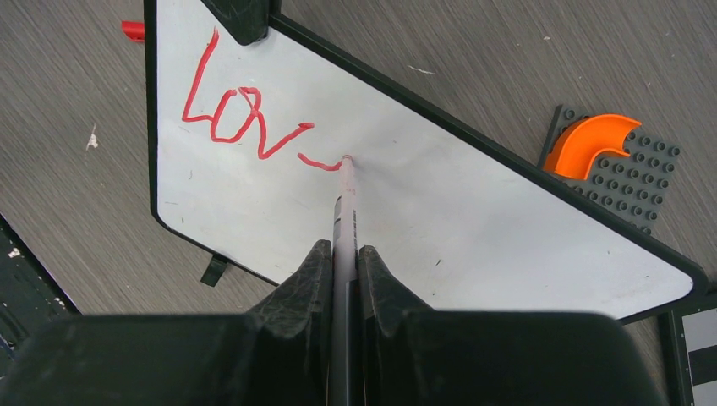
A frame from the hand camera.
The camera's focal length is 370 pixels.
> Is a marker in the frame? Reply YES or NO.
YES
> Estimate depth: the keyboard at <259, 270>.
I'd need a view that shows the keyboard, and this one doesn't.
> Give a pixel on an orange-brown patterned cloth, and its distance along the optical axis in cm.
No orange-brown patterned cloth in view, so I can't say.
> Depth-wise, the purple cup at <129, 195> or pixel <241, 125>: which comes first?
This photo doesn't show any purple cup.
